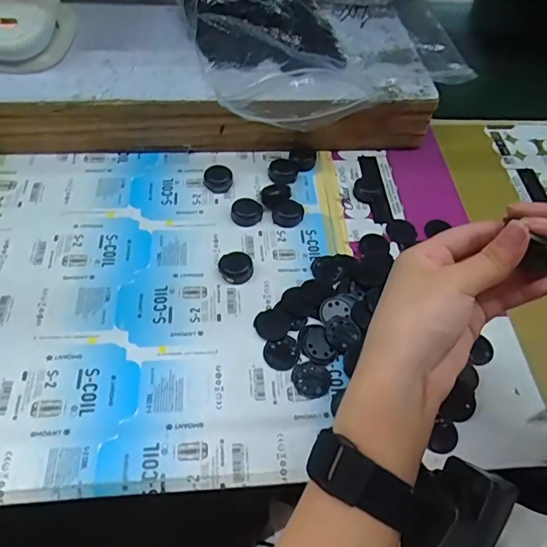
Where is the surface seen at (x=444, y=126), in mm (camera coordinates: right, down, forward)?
(203, -175, 545)

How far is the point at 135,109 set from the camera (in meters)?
0.461

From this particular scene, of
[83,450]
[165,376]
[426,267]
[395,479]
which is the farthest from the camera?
[165,376]

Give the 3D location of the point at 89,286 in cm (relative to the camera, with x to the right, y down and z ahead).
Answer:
(-16.2, 1.1, 40.4)

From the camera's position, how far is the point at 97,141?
48.8 cm

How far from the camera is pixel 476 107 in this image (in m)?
0.543

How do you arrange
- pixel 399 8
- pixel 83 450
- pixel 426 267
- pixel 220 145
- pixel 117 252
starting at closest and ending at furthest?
pixel 426 267
pixel 83 450
pixel 117 252
pixel 220 145
pixel 399 8

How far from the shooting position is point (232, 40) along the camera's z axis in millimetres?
467

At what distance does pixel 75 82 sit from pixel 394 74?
0.333m

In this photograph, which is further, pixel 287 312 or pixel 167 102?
pixel 167 102

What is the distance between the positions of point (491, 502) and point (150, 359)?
0.840ft

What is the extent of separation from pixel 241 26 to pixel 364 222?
244 mm

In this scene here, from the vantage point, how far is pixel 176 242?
0.438 metres

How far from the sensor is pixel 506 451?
0.346 meters

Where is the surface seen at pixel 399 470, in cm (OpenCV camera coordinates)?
(5.8, 9.1, 21.3)

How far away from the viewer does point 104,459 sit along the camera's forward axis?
325 millimetres

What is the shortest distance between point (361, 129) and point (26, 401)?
0.405 metres

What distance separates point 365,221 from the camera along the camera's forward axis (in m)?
0.466

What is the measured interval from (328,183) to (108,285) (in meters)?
0.249

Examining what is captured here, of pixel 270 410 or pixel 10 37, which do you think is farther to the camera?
pixel 10 37

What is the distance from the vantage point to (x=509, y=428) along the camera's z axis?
0.357 metres

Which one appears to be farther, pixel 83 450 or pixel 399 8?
pixel 399 8

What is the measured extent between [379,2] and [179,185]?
36.4 centimetres
